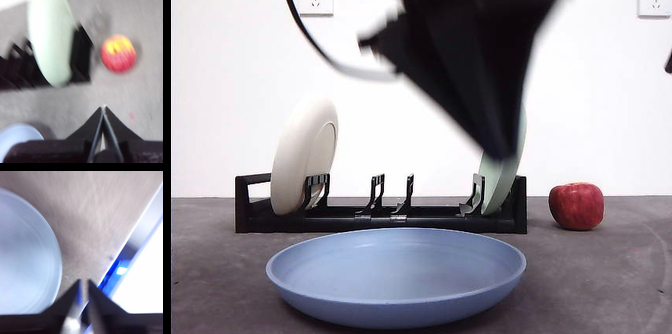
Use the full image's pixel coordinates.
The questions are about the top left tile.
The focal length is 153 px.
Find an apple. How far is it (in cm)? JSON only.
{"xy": [118, 53], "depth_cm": 32.1}
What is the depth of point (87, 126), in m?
0.093
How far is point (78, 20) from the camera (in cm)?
49.1
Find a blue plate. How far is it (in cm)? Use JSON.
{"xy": [14, 140], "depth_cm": 36.9}
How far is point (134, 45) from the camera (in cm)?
38.2
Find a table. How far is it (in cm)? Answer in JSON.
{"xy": [162, 85], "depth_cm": 31.7}
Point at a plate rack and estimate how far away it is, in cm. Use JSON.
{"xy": [22, 72], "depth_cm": 39.9}
